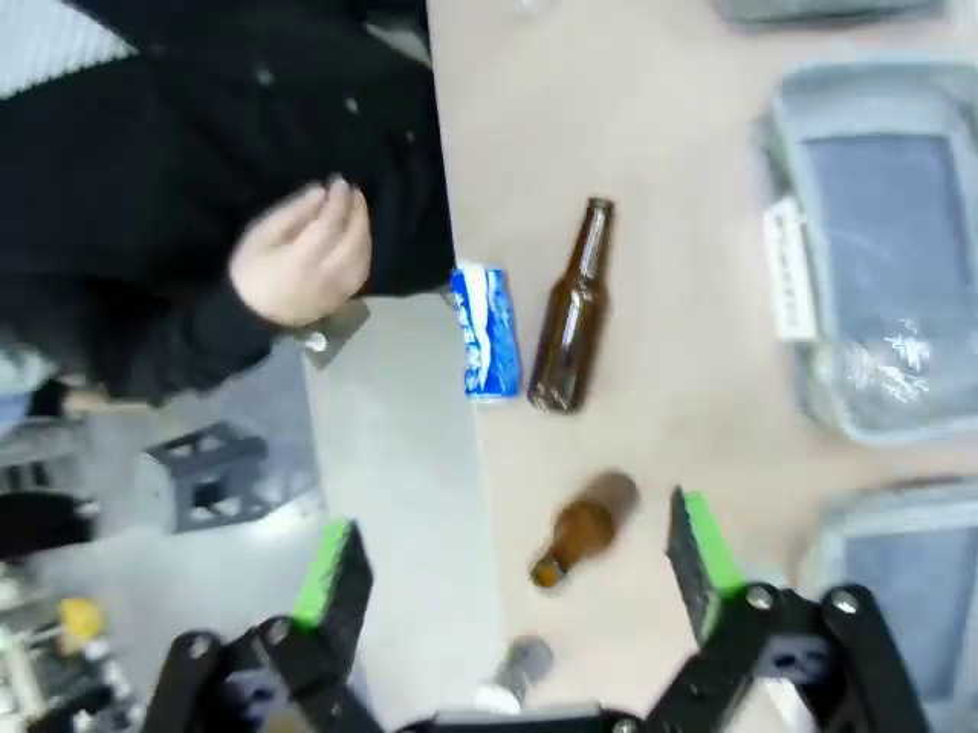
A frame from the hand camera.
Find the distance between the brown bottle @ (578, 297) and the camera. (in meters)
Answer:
0.460 m
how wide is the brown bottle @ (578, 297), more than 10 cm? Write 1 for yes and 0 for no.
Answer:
0
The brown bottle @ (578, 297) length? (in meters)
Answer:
0.191 m
